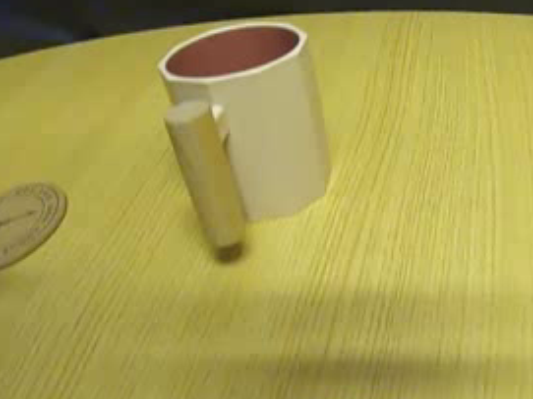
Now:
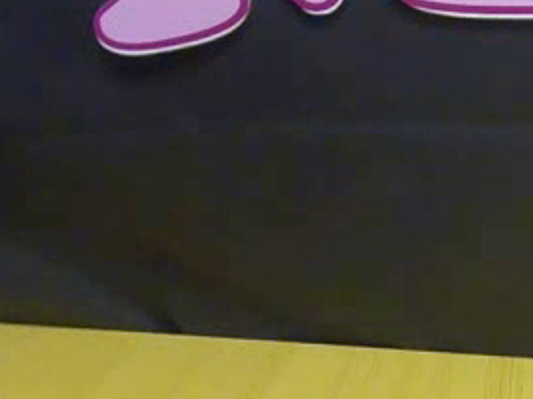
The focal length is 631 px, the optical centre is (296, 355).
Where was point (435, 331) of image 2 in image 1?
[327, 4]
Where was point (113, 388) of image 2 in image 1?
[34, 96]
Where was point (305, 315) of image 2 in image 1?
[205, 4]
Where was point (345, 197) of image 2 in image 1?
out of view
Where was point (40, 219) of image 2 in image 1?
out of view
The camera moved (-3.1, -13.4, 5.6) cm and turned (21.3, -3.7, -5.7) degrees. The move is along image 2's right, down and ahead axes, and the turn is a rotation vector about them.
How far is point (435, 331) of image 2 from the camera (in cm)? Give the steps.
Same point in image 1: (327, 4)
Lens distortion: too large to triangulate
Estimated depth ≈ 55.0 cm
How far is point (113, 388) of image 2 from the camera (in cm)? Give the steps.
Same point in image 1: (34, 96)
Lens distortion: too large to triangulate
Estimated depth ≈ 59.8 cm
